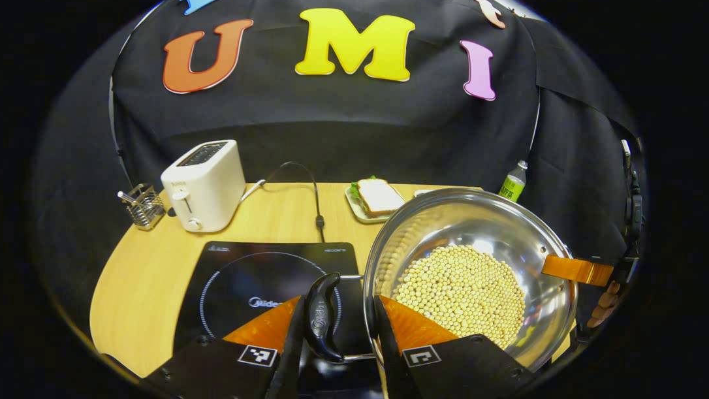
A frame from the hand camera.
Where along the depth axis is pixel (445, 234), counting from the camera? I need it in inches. 8.8 in
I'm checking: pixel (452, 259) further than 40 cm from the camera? no
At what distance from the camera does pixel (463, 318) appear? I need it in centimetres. 15.0 cm
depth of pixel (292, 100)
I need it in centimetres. 51.2 cm
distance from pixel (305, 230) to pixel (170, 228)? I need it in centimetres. 34.6 cm
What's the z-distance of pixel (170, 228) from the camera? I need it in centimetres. 34.8 cm
